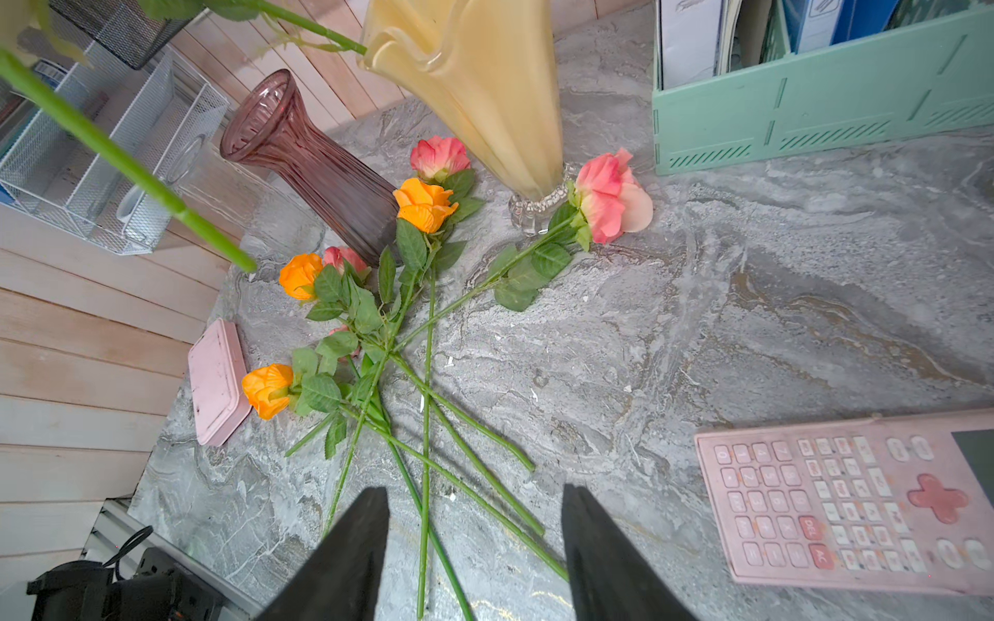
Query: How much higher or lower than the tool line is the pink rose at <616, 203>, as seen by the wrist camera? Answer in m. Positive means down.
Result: -0.028
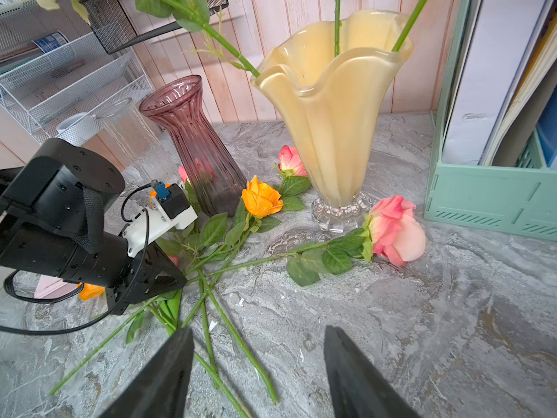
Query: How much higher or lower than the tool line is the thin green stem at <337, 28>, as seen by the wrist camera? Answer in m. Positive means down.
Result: -0.137
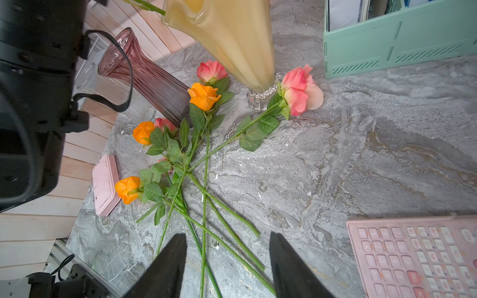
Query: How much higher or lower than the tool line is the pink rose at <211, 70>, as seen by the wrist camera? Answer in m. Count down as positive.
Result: -0.060
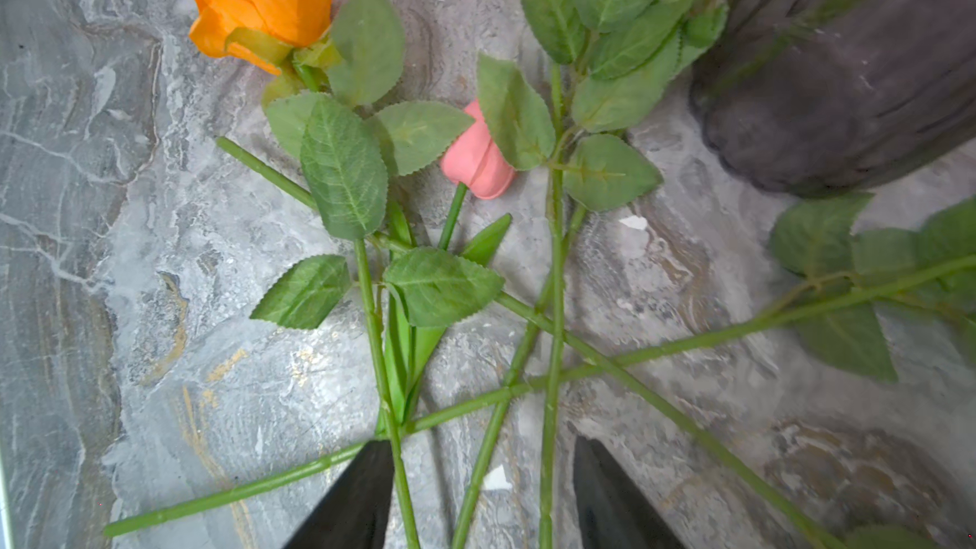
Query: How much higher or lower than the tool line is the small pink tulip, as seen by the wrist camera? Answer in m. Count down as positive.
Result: -0.045
